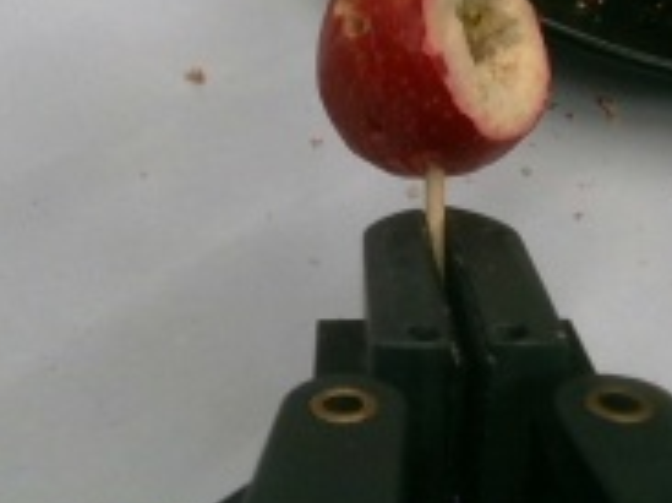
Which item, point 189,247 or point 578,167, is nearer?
point 189,247

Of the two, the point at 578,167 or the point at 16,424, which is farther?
the point at 578,167

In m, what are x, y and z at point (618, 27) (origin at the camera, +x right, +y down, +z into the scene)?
(0.064, -0.051, 0.177)

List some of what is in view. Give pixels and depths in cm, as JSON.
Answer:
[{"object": "thin wooden skewer", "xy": [431, 189], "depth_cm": 9.5}]

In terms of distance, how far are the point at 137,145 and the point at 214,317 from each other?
0.044 meters

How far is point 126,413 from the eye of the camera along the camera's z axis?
0.457 feet

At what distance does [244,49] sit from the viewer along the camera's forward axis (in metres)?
0.187

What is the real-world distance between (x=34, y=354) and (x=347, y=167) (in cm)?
7.3

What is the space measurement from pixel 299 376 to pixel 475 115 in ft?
0.238

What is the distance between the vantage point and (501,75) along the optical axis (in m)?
0.089

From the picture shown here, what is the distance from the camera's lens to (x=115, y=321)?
0.148 meters

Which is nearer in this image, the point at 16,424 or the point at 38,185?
the point at 16,424

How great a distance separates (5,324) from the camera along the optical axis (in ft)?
0.477

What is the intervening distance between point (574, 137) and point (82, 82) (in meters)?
0.112

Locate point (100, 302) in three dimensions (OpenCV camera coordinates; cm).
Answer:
(-4.4, 1.0, 14.9)

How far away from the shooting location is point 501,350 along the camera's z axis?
0.076m

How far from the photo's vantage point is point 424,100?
3.42 inches

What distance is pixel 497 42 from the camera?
0.088 meters
